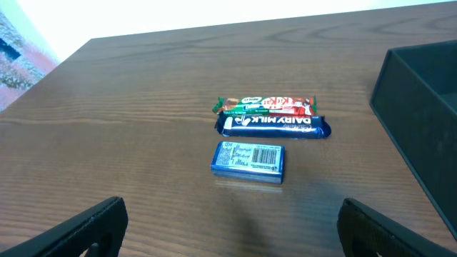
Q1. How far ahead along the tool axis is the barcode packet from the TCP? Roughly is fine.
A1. 137 millimeters

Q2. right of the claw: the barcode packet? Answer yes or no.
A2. yes

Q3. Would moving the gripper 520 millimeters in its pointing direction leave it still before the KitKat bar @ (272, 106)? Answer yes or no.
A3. no

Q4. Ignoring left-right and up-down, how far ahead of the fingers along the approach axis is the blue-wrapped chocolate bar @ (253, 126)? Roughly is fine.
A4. 195 millimeters

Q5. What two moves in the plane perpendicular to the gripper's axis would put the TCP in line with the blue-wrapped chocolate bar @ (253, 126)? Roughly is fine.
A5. 29 millimeters right, 55 millimeters down

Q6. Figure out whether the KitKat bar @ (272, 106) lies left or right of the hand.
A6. right

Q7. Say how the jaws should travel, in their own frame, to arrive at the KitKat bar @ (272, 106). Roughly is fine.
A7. 56 millimeters right, 38 millimeters down, 221 millimeters forward

